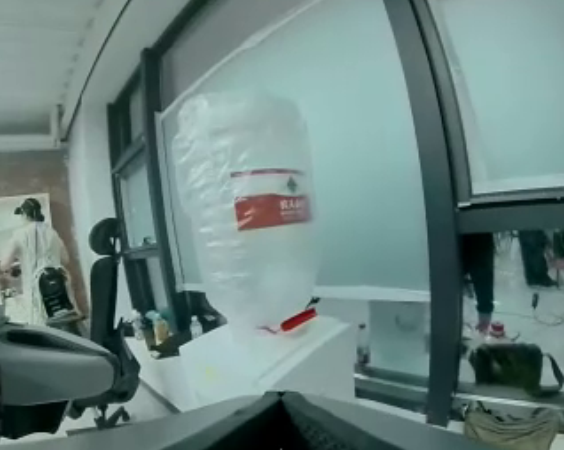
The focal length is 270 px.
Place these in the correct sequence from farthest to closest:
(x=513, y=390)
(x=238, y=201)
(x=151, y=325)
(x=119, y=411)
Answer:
(x=151, y=325) > (x=119, y=411) > (x=513, y=390) > (x=238, y=201)

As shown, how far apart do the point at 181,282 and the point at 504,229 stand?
1.866 meters

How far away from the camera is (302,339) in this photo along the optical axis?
49.8 centimetres

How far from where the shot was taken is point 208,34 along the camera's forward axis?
150.8 cm

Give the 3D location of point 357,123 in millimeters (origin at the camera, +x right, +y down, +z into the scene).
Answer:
(267, -369, 928)

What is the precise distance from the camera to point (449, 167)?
672 millimetres

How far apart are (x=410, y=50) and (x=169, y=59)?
184.7cm

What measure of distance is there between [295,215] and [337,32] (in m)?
0.886

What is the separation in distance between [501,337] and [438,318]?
0.345 m

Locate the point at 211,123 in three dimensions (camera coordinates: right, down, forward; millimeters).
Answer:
(-119, -178, 448)

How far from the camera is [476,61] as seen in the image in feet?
2.175

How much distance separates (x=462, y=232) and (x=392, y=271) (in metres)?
0.279

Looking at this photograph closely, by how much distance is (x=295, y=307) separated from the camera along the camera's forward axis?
0.504m

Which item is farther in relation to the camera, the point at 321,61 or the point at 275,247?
the point at 321,61

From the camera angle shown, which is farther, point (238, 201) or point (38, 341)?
point (238, 201)

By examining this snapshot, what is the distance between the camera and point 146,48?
189.8cm

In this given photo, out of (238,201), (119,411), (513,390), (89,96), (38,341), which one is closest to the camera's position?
(38,341)

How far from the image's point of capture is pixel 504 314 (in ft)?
2.410

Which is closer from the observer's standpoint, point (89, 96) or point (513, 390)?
point (513, 390)

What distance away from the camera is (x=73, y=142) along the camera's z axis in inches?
104.61

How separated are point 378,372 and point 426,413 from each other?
0.965ft

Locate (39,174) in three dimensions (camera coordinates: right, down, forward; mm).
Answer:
(-3009, -732, 2695)

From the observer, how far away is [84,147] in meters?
2.333
